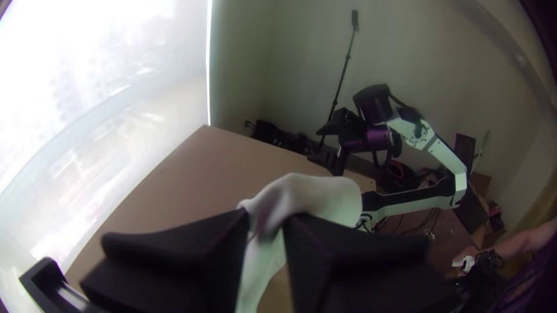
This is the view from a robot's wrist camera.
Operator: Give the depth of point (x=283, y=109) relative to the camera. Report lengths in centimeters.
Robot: Around 201.0 centimeters.
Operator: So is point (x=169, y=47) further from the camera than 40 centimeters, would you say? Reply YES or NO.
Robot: YES
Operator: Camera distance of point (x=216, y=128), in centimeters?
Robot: Approximately 82.9 centimeters.
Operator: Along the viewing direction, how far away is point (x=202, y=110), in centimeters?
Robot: The depth is 110.8 centimeters.
